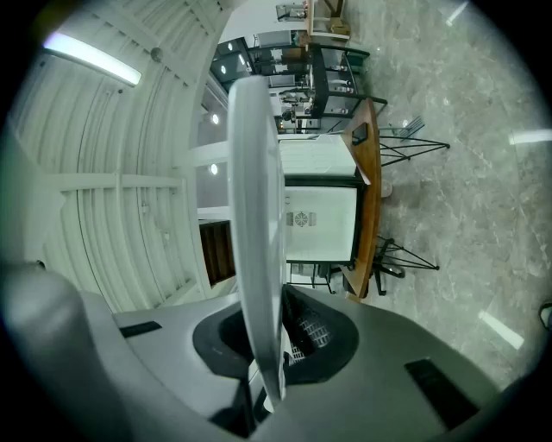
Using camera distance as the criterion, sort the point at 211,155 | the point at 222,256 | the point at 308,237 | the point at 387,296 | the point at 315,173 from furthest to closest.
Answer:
the point at 222,256 > the point at 211,155 > the point at 387,296 > the point at 308,237 > the point at 315,173

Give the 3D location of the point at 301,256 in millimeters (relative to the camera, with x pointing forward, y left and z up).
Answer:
(682, -129, -197)

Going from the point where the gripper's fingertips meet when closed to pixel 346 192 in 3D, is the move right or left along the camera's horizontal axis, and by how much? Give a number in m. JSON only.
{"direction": "right", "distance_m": 0.338}

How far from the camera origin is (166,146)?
55.89 inches

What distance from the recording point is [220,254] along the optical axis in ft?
8.23

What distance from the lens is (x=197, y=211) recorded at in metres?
1.89

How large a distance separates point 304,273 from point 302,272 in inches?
2.43

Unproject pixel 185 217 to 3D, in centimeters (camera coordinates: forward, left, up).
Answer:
(170.1, 137.4, 3.5)

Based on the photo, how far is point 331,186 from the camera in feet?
1.89

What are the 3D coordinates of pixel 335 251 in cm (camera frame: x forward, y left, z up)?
(64.3, -30.8, -16.5)

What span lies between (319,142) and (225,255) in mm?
2646

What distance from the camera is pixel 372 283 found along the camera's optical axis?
1361 mm

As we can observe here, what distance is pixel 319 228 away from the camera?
808mm

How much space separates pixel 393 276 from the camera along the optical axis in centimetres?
103.0

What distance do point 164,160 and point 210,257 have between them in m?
1.85

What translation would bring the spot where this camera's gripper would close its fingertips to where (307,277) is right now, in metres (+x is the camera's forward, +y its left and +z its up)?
(2.645, -0.682, -1.234)

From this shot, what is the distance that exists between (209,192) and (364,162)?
2.97 metres

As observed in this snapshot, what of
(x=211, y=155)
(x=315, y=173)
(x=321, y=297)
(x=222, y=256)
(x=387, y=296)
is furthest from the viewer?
(x=222, y=256)

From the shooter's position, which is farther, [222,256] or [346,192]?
[222,256]

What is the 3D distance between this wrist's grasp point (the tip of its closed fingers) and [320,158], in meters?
0.63

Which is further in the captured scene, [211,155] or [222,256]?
[222,256]

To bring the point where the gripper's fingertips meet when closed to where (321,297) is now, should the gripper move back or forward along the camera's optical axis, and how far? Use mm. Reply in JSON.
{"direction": "back", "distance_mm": 28}

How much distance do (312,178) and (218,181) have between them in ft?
9.96

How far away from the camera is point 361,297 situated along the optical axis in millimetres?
555

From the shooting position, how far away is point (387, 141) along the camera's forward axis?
944mm

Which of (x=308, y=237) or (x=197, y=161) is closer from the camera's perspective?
(x=308, y=237)

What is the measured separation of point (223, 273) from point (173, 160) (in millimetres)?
2337
